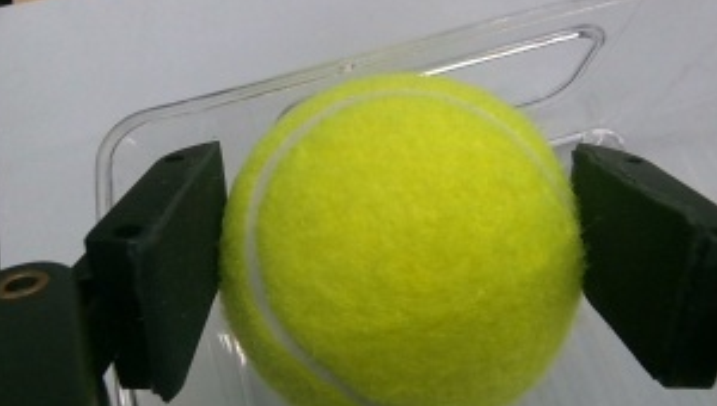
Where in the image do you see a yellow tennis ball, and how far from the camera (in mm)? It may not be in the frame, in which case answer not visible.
[400, 256], 83 mm
